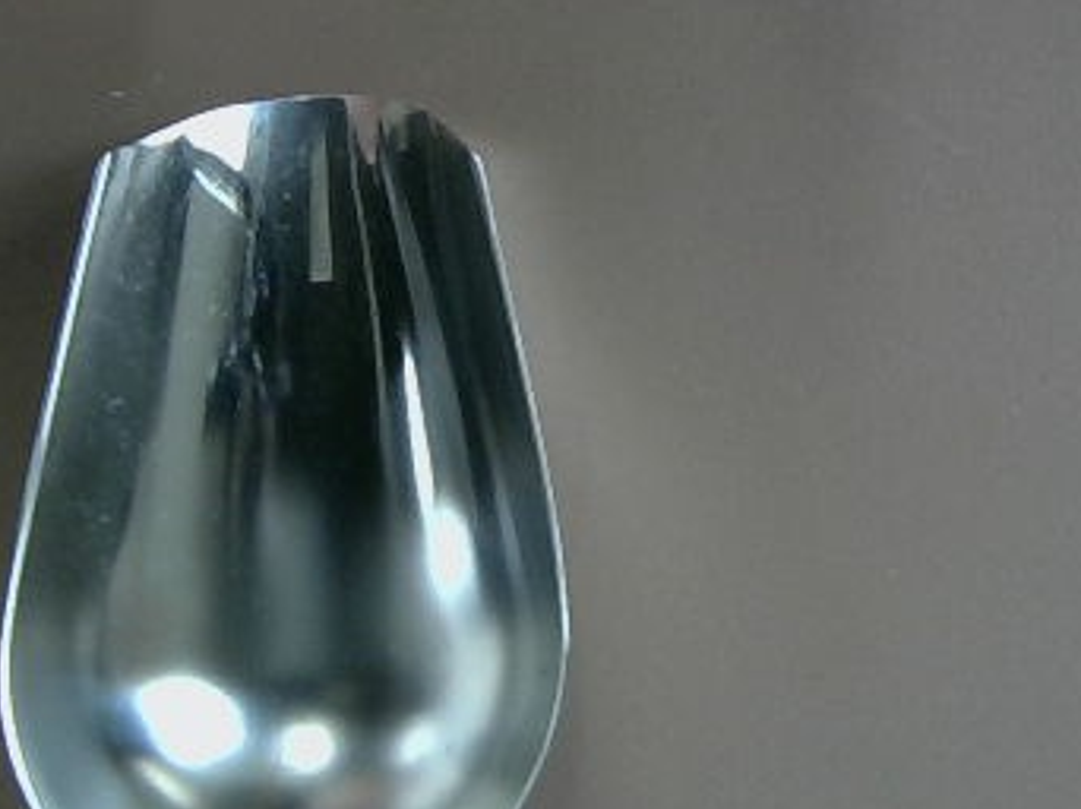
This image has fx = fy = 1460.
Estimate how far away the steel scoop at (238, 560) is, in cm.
25.4
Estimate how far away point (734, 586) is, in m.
0.289
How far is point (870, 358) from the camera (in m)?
0.286
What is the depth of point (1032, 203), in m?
0.284
